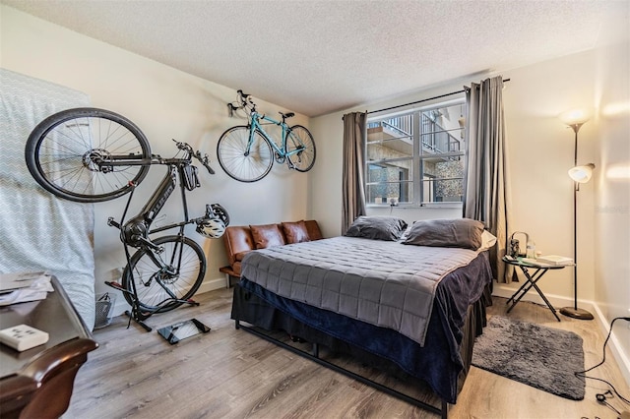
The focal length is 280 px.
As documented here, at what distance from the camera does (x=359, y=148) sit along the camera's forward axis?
4254 mm

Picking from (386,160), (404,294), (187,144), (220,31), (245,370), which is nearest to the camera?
(404,294)

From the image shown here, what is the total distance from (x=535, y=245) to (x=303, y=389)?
9.64 ft

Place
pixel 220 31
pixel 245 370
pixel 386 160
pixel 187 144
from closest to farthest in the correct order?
pixel 245 370, pixel 220 31, pixel 187 144, pixel 386 160

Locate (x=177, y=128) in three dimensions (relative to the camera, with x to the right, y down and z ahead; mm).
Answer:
(-1602, -947, 3277)

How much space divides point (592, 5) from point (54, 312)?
12.2ft

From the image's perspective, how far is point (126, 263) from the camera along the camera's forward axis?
9.26 ft

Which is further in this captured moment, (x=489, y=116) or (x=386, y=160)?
(x=386, y=160)

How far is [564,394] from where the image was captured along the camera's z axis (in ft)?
5.17

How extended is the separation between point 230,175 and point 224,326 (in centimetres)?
191

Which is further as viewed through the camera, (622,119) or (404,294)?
(622,119)

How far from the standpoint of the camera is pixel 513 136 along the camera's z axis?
10.4 ft

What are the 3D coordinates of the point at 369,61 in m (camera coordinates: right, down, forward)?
(0.59, -1.60, 3.04)

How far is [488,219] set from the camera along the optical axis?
313 cm

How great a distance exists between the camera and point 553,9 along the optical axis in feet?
7.25

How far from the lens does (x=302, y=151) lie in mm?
4645

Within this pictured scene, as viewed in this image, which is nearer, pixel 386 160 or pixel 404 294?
pixel 404 294

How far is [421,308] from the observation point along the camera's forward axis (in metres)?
1.45

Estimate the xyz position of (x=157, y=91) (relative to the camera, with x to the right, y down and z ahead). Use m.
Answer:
(-1.74, -1.30, 3.11)

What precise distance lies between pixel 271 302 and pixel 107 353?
1233 mm

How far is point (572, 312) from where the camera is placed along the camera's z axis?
2688 millimetres

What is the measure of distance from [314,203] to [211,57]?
108 inches

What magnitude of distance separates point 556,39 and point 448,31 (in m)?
1.08
